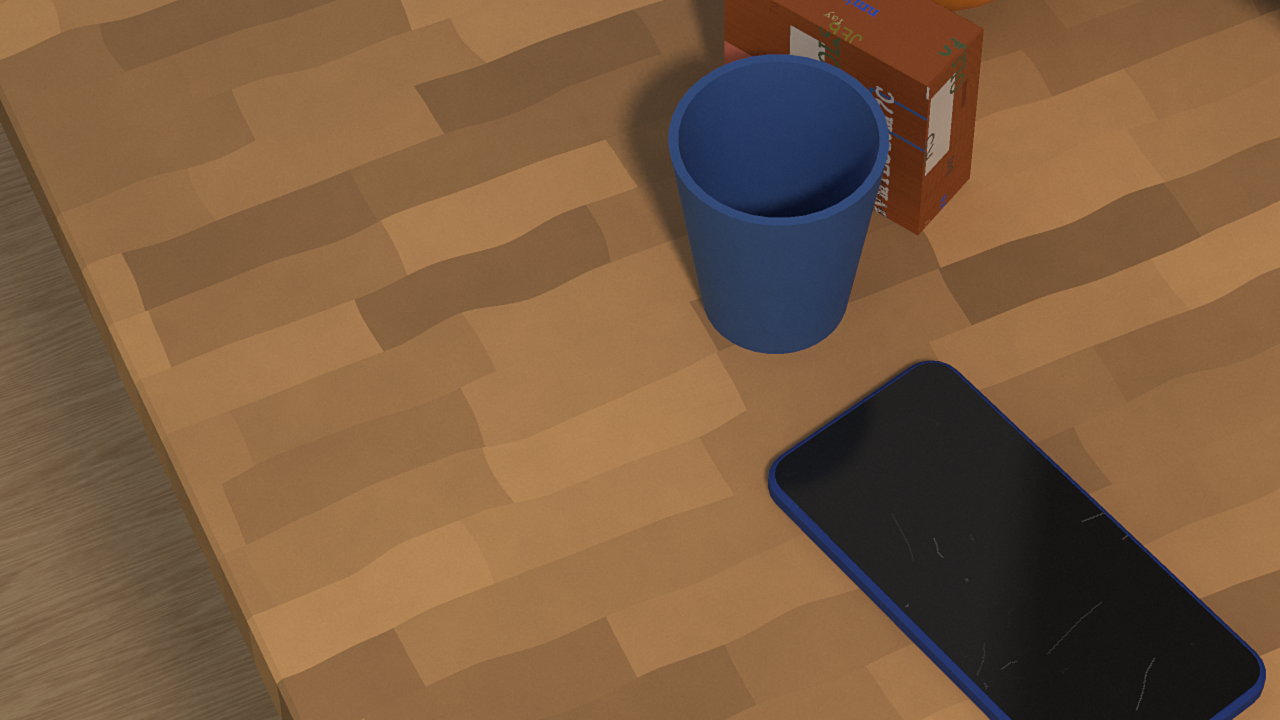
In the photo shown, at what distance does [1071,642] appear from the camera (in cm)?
106.7

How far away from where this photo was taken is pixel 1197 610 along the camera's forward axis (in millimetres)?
1073

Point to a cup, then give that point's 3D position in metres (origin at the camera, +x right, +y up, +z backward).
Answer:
(777, 167), at (0.044, 0.061, -1.141)

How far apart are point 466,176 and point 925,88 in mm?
166

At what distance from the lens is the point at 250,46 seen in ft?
4.002

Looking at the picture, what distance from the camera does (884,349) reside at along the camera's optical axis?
3.745ft

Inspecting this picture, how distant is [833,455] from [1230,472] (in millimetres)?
123

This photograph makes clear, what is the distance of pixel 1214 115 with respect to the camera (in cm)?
119.5

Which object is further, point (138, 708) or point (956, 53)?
point (138, 708)

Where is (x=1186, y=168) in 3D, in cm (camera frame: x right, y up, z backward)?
(18.0, 6.3, -118.2)

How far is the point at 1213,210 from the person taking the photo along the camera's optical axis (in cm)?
117.2

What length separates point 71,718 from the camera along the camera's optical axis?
2.130 m

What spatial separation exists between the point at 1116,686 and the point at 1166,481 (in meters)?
0.082

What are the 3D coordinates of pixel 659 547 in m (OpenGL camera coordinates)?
(0.006, -0.057, -1.099)

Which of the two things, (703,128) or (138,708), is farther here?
(138,708)

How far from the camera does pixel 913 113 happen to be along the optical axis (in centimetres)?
112.1

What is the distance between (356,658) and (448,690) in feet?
0.099

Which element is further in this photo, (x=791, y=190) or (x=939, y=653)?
(x=791, y=190)
